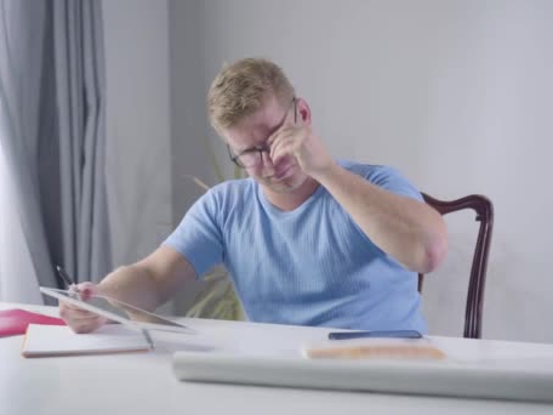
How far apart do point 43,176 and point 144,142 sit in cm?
59

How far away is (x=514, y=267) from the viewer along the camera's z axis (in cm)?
241

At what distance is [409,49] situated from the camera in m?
2.62

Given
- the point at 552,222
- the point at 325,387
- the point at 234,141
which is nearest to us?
the point at 325,387

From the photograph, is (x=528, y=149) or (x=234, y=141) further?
(x=528, y=149)

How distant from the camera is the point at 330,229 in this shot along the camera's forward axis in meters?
1.59

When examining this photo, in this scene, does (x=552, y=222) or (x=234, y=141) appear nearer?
(x=234, y=141)

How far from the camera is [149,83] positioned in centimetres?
323

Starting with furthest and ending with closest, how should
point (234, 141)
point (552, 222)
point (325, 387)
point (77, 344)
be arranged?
point (552, 222), point (234, 141), point (77, 344), point (325, 387)

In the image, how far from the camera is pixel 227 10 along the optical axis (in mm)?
3146

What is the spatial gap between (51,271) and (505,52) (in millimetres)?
1768

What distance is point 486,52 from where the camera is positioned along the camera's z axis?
2.44 meters

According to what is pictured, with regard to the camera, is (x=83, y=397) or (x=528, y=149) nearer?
(x=83, y=397)

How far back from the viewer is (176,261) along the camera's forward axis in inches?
65.2

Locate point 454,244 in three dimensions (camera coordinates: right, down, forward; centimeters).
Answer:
(63, 13, 255)

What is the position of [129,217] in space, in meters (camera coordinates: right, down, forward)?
(-0.63, 0.04, 3.10)

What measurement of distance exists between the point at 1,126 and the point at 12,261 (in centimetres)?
46

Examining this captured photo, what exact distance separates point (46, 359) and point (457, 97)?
1.88 m

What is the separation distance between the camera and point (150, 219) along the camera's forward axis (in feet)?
10.5

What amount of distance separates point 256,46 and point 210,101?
149 cm

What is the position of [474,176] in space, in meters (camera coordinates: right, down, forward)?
(0.68, -0.11, 2.48)

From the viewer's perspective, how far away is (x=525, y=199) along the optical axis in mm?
2379

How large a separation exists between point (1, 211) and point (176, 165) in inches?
37.2
